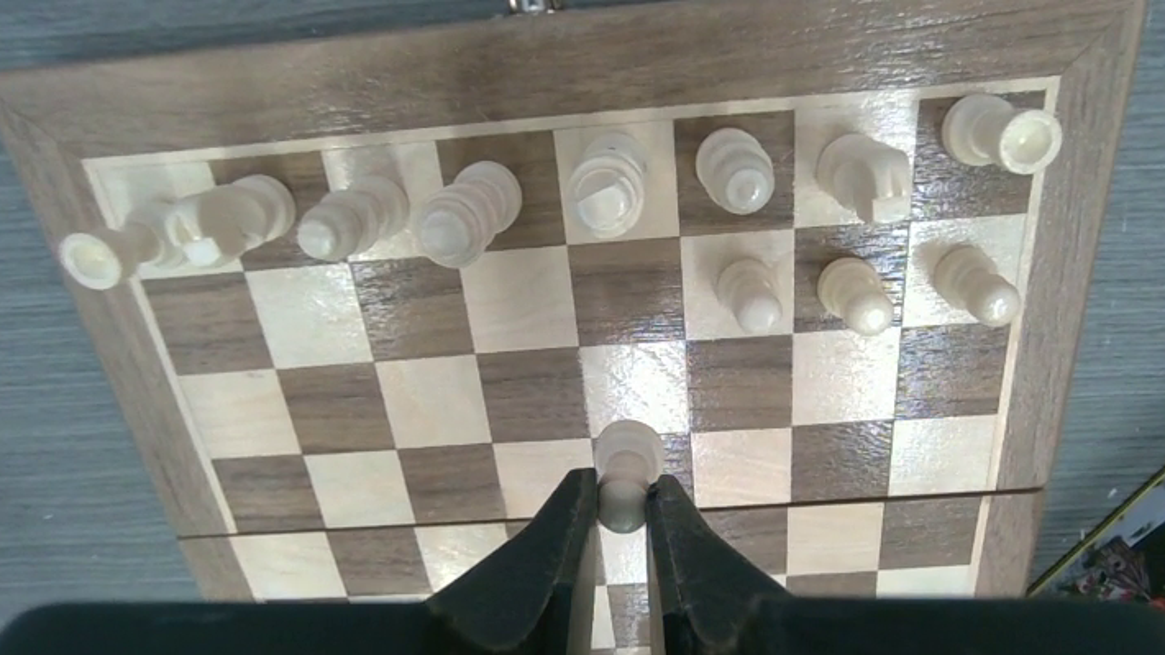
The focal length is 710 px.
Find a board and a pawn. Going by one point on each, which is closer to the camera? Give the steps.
Board: pixel (368, 398), depth ≈ 21.5 cm
Pawn: pixel (470, 212), depth ≈ 14.6 cm
Compare the depths: 14.6 < 21.5
Closer: pawn
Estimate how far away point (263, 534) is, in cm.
23.8
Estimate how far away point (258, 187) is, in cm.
18.0
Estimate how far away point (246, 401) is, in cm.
21.6
